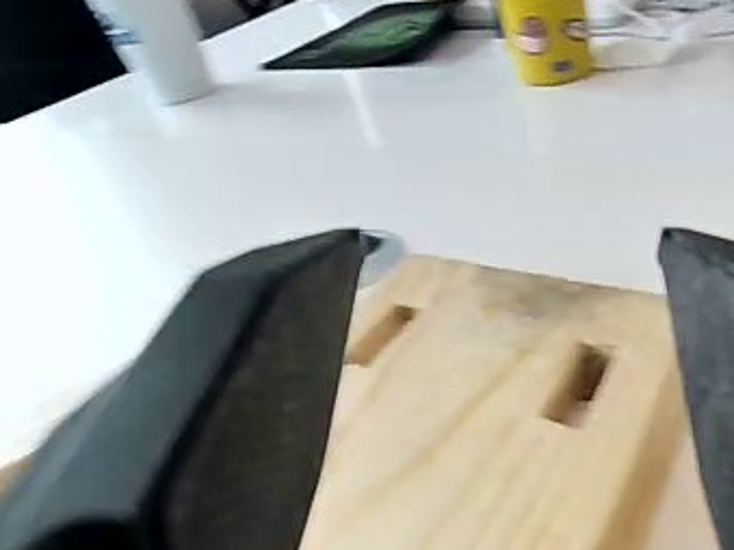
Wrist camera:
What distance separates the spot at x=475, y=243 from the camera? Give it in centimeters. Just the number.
34.5
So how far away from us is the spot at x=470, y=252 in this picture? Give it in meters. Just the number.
0.337
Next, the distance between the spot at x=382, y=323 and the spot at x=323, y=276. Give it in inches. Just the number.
7.0
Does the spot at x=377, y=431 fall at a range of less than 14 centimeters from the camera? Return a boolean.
false
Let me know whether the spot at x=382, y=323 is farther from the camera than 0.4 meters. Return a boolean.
false
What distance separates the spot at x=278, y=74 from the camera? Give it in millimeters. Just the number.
755
